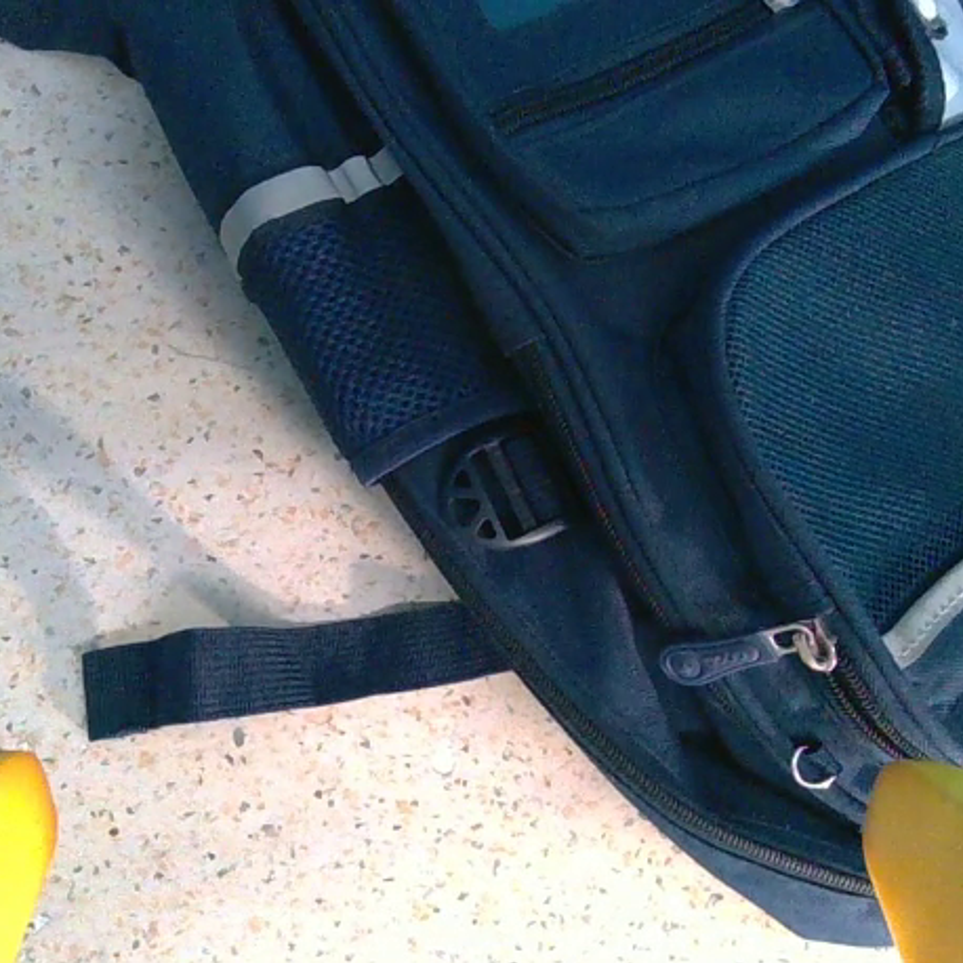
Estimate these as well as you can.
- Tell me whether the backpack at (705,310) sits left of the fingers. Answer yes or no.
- No
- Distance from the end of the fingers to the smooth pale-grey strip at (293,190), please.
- 18 cm
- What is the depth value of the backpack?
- 20 cm
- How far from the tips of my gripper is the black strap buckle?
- 14 cm
